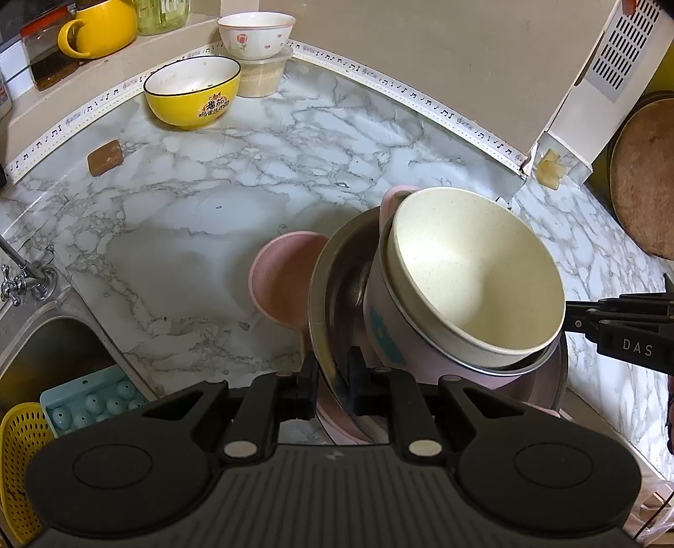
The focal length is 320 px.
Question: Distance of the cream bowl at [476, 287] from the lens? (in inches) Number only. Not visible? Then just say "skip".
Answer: 7.3

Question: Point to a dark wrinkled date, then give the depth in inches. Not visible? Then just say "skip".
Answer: skip

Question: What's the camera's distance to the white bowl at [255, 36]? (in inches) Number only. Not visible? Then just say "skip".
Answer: 12.5

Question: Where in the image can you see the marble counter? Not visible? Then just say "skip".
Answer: [202, 219]

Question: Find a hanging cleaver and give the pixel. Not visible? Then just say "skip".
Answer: skip

